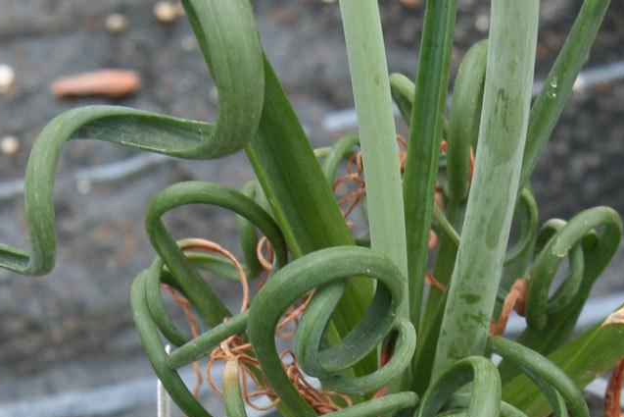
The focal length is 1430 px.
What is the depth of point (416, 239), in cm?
22.4
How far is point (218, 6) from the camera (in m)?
0.18
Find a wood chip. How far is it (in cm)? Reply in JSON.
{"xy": [98, 83], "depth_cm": 43.7}
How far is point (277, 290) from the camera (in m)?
0.19
